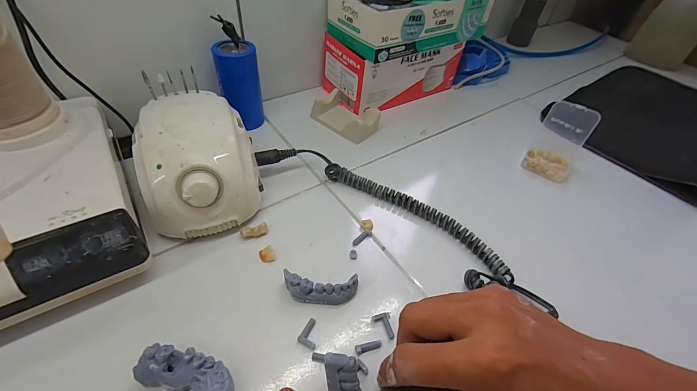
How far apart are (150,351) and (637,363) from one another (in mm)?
313

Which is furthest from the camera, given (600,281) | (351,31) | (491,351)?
(600,281)

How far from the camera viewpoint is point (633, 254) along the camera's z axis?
0.47 m

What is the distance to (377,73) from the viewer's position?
43.2cm

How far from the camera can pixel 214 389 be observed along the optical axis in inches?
8.50

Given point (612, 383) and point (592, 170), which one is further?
point (592, 170)

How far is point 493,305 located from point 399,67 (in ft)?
1.16

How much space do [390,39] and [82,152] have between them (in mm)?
339

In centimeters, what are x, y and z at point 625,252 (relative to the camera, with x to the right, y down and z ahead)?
(41.2, 8.4, 48.1)

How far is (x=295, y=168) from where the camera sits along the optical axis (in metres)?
0.40

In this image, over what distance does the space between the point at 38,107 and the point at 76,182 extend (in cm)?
7.5

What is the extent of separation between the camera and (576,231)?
1.727 feet

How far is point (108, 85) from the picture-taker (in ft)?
1.25

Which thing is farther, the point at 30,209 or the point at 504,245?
the point at 504,245

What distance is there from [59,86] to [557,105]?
22.43 inches

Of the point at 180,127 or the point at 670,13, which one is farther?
the point at 670,13

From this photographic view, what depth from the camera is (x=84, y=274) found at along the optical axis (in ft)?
0.78

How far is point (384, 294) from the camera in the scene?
0.29 meters

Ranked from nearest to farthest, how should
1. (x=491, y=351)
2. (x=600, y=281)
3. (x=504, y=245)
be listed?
(x=491, y=351), (x=600, y=281), (x=504, y=245)

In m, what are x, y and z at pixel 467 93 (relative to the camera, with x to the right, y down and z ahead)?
(0.211, -0.181, 0.574)

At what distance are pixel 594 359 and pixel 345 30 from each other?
0.41 metres

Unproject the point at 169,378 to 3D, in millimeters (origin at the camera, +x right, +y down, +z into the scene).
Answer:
(-124, 127, 224)

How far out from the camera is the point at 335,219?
345 millimetres
